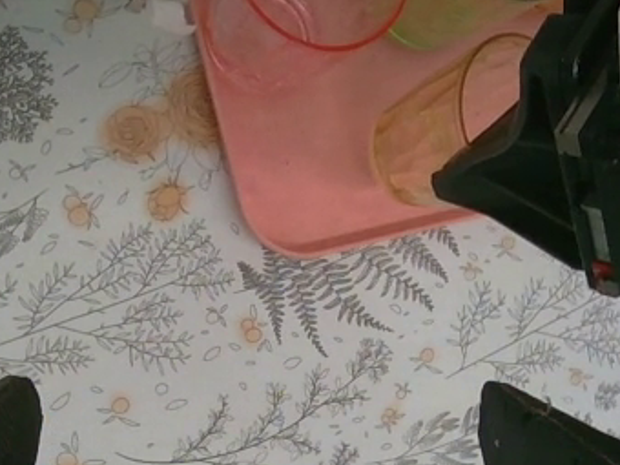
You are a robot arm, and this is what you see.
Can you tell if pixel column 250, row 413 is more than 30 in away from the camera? No.
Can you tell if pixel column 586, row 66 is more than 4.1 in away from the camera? Yes.
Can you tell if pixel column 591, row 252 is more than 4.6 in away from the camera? Yes.
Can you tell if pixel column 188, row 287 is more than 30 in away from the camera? No.
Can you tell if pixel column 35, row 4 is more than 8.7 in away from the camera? Yes.
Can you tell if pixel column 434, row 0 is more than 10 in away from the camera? Yes.
